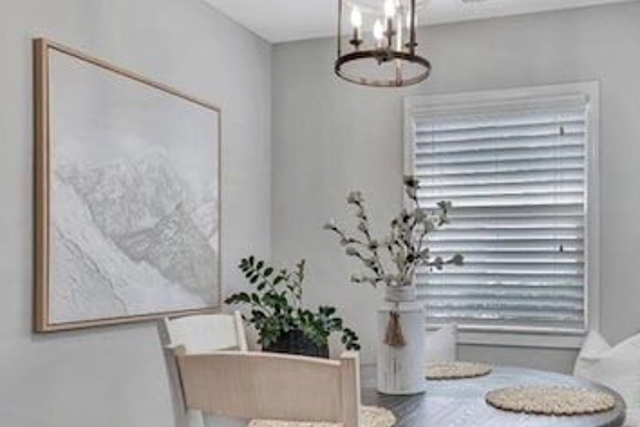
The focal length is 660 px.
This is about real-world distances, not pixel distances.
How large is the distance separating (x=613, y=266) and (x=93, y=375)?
236 cm

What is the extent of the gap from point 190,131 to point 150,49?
39 centimetres

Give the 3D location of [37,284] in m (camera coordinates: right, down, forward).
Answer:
(-0.97, 0.26, 2.45)

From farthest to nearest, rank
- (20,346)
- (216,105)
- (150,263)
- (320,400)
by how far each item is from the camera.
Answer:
(216,105)
(150,263)
(20,346)
(320,400)

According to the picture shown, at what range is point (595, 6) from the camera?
10.4 feet

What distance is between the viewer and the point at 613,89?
10.1 feet

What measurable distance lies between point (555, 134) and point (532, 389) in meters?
1.71

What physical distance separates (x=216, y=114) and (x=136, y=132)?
2.04 feet

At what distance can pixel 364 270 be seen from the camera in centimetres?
365

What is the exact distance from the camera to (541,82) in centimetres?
326

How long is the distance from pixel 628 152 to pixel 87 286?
2467 millimetres

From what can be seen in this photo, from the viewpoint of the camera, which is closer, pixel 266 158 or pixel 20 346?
pixel 20 346

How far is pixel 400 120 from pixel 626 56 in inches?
47.3

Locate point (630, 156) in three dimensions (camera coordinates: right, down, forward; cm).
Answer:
(150, -28, 304)

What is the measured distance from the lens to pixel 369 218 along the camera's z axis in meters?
3.68

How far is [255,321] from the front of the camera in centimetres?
324

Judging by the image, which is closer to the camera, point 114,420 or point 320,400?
point 320,400

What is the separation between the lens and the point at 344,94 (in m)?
3.78

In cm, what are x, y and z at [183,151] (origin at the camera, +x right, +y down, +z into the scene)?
(-61, -28, 318)

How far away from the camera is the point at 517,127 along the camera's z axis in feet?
10.9

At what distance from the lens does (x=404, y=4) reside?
2152 mm

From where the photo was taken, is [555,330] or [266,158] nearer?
[555,330]

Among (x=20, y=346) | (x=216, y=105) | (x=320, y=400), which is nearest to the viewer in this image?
(x=320, y=400)
